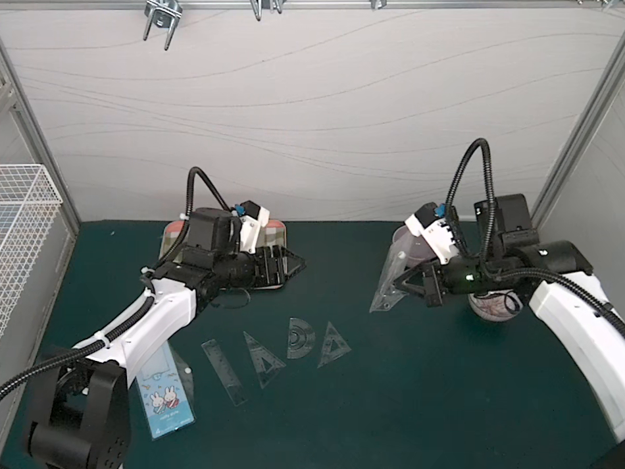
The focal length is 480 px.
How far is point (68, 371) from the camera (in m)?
0.52
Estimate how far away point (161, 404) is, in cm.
91.9
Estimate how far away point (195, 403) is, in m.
0.94
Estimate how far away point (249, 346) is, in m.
1.02
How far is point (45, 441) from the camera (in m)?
0.49
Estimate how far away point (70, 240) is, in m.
1.25
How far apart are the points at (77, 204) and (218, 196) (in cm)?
58.0
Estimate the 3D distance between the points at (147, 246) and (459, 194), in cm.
77.2
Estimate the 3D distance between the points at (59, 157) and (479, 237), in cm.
92.0
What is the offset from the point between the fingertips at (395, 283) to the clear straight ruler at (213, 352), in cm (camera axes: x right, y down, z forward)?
-33.3, 14.9, 21.5
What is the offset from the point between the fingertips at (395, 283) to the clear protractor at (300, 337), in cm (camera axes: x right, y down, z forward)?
-15.0, 12.2, 23.6
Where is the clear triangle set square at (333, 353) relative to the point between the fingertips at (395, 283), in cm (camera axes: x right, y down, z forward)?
-8.2, 15.2, 21.4
